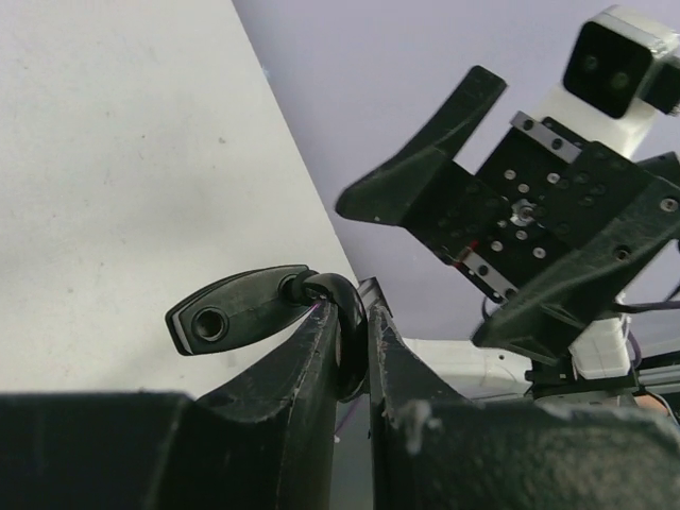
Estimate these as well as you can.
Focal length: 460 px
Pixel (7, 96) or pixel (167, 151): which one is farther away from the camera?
pixel (167, 151)
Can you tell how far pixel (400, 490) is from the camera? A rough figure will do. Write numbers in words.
three centimetres
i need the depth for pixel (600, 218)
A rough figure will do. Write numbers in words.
twenty-two centimetres
